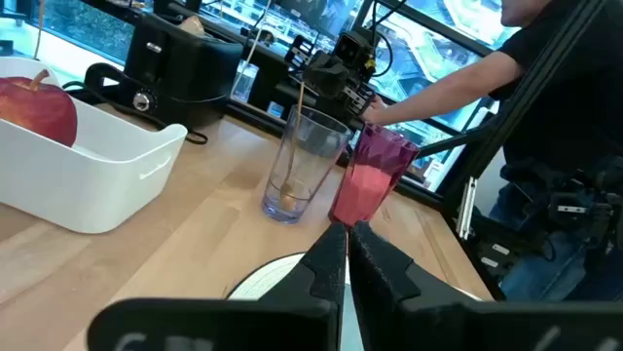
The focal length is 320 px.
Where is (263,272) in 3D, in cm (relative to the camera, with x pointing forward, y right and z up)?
(33.1, -5.4, -9.8)

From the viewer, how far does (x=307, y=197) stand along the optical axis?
1.400 ft

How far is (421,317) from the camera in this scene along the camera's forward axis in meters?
0.049

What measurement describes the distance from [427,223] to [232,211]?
1.484 ft

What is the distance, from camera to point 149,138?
0.394 metres

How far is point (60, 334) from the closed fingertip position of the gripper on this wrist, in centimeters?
21.5

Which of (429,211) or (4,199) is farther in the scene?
(429,211)

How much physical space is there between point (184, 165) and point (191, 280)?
0.221 m

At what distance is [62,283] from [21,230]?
68 mm

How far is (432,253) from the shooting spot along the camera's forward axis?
1.830 ft

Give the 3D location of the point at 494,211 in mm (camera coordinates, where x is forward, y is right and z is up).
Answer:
(921, 528, -95)

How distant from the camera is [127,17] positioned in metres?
1.776

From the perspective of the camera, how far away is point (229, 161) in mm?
535

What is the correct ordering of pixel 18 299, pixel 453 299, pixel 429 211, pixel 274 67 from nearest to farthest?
pixel 453 299 < pixel 18 299 < pixel 429 211 < pixel 274 67

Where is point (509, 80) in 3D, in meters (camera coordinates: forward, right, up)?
(0.691, 0.432, 0.217)

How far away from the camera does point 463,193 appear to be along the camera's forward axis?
756 millimetres

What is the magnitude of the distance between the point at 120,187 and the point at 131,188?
1.2cm

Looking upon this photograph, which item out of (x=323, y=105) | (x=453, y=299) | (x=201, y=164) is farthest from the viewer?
(x=323, y=105)

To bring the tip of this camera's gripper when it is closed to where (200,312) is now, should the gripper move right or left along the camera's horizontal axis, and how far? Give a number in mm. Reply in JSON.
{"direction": "left", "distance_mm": 23}

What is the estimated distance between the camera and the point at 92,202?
10.93 inches

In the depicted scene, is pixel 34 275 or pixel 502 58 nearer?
pixel 34 275

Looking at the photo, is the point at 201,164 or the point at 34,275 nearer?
the point at 34,275

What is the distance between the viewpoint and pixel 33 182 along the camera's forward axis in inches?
10.33

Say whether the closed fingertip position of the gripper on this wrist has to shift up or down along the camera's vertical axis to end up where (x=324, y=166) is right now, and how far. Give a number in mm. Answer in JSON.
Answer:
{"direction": "up", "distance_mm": 35}

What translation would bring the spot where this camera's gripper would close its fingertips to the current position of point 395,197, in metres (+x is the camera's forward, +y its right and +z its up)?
(0.637, 0.182, -0.025)

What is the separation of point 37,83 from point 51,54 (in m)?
3.049

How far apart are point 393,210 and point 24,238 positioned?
58.1 centimetres
